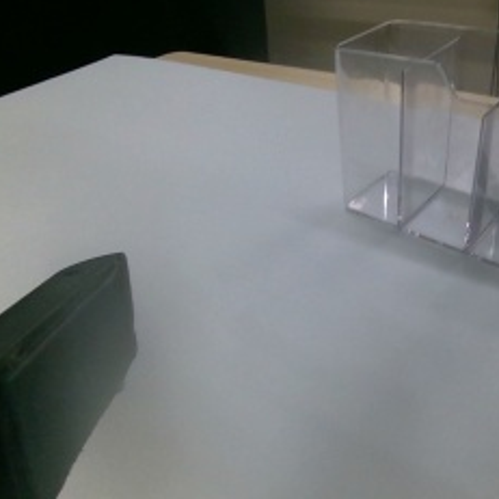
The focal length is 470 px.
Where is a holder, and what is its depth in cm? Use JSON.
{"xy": [435, 78], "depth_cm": 21.0}
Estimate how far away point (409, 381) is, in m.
0.20
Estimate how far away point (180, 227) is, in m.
0.30
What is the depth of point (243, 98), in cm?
47.1
